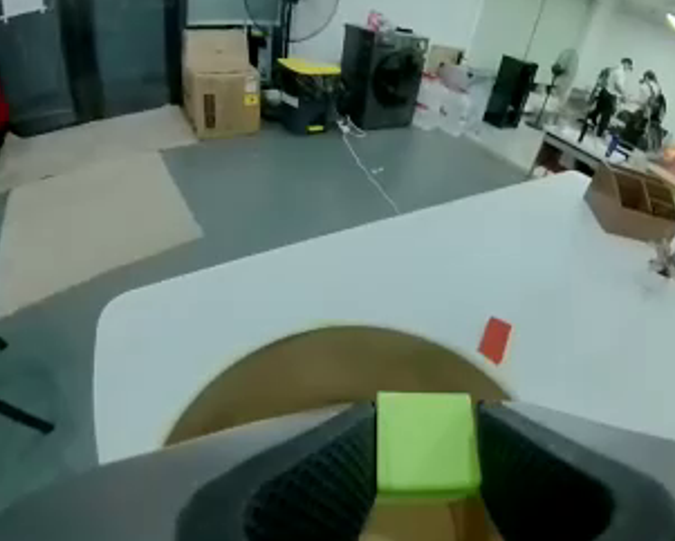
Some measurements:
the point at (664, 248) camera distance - 16.6 inches.
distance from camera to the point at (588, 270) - 19.5 inches.
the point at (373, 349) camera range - 7.4 inches.
